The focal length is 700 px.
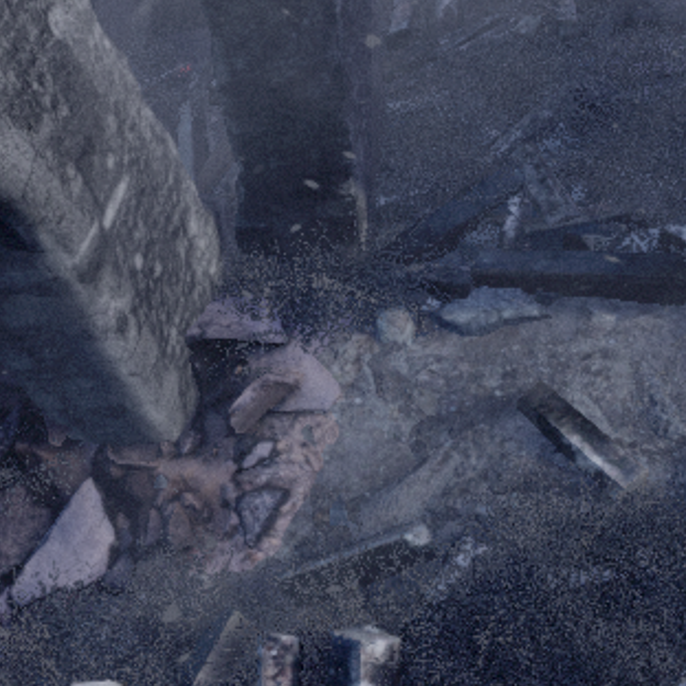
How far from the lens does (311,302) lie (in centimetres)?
483

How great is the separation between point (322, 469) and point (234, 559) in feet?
2.47

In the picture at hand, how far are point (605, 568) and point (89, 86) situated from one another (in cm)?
338

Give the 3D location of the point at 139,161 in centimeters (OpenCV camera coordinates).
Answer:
(-116, -99, 402)

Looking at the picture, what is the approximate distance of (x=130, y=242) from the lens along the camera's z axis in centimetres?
387

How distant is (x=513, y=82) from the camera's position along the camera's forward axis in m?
5.94

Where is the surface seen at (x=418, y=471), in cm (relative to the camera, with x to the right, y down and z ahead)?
(41, 74, 395)

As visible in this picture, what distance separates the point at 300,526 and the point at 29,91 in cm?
252

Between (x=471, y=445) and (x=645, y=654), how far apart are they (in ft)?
4.83

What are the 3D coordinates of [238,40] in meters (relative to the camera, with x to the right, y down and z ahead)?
(-0.69, -1.85, 4.68)

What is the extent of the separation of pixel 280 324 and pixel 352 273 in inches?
25.2

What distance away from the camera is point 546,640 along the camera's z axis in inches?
114

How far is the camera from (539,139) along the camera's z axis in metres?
5.91

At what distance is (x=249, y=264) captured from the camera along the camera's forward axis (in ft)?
17.3

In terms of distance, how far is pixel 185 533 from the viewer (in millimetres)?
3839

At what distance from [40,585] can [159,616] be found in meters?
0.74

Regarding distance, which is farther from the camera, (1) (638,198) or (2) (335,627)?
(1) (638,198)

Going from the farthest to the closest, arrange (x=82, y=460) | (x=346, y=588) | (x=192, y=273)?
(x=192, y=273)
(x=82, y=460)
(x=346, y=588)

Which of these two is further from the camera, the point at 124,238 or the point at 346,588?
the point at 124,238

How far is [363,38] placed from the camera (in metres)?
5.18

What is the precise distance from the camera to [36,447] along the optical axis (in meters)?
4.30

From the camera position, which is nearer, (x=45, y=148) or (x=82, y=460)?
(x=45, y=148)

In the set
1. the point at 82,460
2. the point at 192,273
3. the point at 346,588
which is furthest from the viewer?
the point at 192,273
